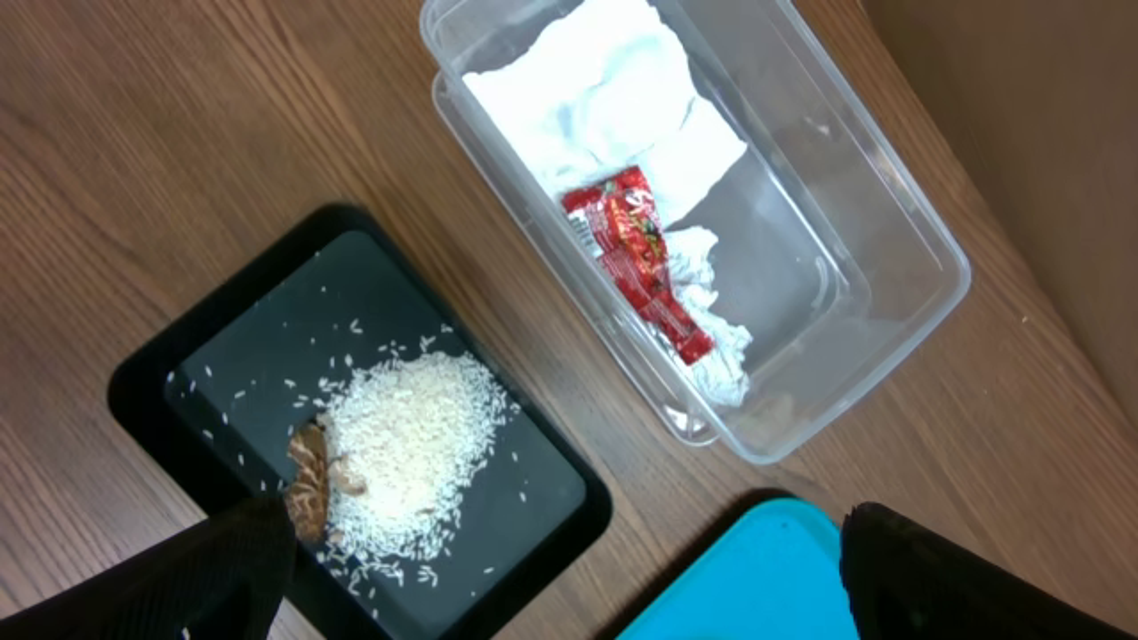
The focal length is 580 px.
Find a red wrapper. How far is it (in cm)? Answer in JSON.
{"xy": [639, 251], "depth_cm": 38.2}
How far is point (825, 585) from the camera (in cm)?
43.4
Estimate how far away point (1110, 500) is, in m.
0.482
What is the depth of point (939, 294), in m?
0.349
